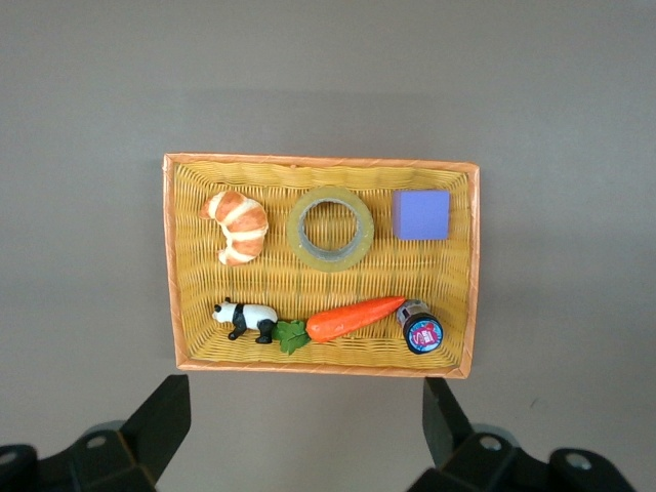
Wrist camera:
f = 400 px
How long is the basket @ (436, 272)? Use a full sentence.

Measured along its longest side, the basket @ (436, 272) is about 0.399 metres.

